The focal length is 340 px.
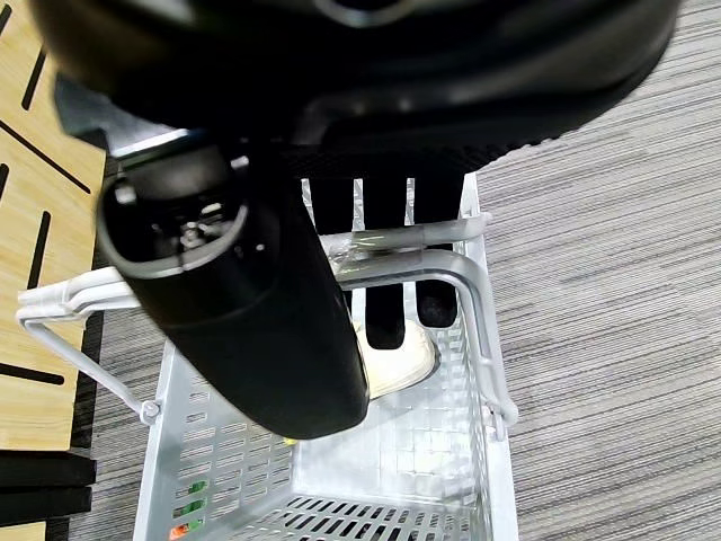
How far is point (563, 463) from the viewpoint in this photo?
0.519 m

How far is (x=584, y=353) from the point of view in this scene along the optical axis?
22.97 inches

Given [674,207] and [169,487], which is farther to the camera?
[674,207]

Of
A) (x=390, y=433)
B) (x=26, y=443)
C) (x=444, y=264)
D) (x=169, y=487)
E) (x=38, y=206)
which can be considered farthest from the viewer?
(x=38, y=206)

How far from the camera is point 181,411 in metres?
0.298

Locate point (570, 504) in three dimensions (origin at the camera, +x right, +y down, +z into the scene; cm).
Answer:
(30.7, 32.4, 49.6)

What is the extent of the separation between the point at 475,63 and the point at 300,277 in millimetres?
41

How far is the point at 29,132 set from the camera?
0.708 metres

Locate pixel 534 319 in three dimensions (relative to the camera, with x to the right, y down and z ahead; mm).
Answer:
(319, 69, 623)

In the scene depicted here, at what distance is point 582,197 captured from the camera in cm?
71.9

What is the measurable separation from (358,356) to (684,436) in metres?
0.678

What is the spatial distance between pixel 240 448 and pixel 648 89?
1.142 metres

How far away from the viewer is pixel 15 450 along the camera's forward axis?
492 mm

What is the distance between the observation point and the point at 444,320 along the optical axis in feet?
0.469

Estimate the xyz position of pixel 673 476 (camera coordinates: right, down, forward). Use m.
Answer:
(0.455, 0.283, 0.488)

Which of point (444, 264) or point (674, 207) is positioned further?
point (674, 207)

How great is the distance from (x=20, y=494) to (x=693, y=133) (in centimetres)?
140.8

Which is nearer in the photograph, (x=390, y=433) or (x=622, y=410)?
(x=390, y=433)

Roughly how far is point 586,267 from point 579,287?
0.047 meters

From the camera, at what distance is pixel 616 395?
548 mm

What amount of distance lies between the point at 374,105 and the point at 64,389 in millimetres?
790

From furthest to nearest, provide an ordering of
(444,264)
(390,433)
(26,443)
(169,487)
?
(26,443), (390,433), (169,487), (444,264)

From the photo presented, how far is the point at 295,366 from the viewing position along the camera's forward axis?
0.232 ft
